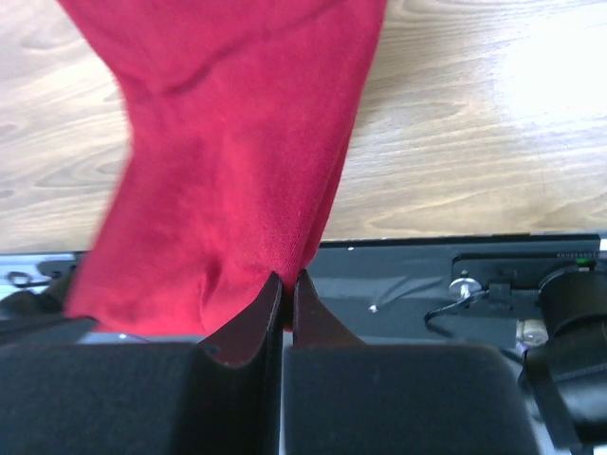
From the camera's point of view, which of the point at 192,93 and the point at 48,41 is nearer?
the point at 192,93

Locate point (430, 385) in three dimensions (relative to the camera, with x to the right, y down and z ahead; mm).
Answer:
(10, 13, 31)

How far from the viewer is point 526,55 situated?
0.792 ft

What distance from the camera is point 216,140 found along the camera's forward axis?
1.050ft

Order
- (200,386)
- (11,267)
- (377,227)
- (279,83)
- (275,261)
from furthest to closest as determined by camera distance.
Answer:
1. (11,267)
2. (377,227)
3. (279,83)
4. (275,261)
5. (200,386)

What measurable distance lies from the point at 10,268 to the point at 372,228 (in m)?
0.62

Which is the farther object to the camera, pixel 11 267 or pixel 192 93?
pixel 11 267

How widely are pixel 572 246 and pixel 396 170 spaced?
155 mm

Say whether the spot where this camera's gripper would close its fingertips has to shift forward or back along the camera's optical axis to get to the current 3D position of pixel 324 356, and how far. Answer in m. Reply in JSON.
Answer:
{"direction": "back", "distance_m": 0.116}

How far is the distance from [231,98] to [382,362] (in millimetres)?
300

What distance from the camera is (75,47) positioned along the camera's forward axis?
34.6 centimetres

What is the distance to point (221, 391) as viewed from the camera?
0.05 metres

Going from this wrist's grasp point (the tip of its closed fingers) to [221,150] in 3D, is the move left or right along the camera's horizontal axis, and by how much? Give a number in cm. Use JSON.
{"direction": "left", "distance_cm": 6.7}

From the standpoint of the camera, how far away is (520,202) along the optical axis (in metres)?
0.29

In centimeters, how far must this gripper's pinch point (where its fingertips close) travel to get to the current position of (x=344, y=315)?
29.0

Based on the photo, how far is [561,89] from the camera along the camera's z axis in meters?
0.24

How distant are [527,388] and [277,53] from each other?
0.28 m

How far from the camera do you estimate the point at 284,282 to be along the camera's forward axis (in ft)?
0.44

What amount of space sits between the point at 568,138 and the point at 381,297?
217 mm

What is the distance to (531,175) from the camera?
0.28 meters

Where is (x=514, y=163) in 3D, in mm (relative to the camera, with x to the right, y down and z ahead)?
(158, -50, 280)

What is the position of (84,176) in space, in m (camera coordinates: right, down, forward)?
(-0.262, -0.063, 0.438)

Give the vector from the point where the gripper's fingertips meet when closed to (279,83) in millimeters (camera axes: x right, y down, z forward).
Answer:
(-14, -129, 129)

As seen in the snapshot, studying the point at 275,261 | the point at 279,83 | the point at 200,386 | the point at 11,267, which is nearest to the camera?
the point at 200,386

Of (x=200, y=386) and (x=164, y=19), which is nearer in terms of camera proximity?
(x=200, y=386)

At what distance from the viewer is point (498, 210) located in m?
0.30

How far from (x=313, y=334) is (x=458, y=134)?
24.7 centimetres
